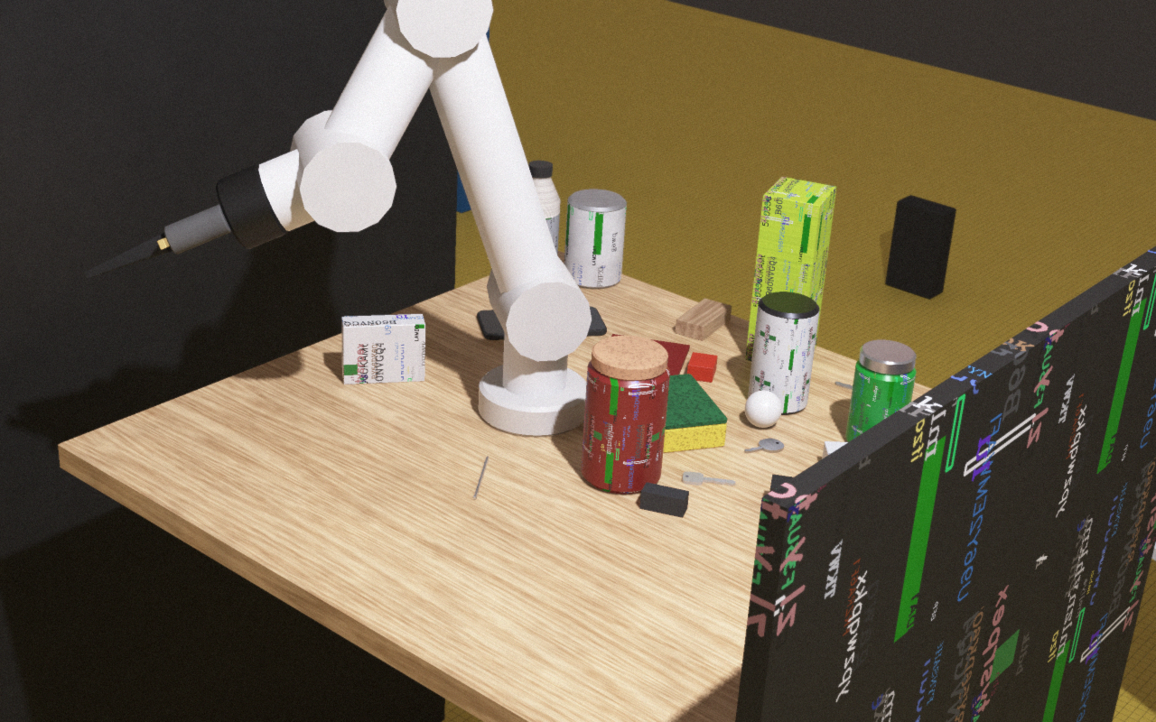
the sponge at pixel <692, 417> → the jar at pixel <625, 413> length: 0.15m
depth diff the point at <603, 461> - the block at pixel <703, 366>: -0.25m
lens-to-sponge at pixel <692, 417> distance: 1.72m
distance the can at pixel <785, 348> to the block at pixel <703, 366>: 0.13m
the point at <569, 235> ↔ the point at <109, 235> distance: 0.56m
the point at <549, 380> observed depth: 1.73m
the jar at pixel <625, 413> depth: 1.59m
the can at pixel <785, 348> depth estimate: 1.77m
